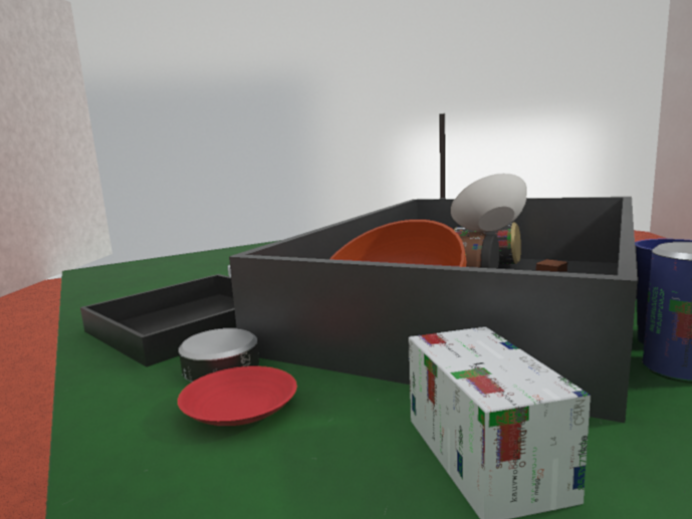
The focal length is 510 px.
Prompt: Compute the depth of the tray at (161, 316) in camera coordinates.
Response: Approximately 29.9 in.

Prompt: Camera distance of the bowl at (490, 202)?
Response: It's roughly 30.9 in from the lens.

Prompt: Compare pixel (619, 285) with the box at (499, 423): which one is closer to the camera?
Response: The box at (499, 423) sits closer.

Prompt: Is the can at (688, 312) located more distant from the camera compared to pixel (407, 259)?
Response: No.

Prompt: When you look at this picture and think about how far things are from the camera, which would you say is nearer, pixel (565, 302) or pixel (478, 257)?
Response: The nearer one is pixel (565, 302).

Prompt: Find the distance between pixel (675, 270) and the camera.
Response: 18.5 in.

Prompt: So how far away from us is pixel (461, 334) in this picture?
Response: 16.6 in or so.

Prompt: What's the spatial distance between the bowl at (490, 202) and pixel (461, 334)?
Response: They're about 16.2 in apart.

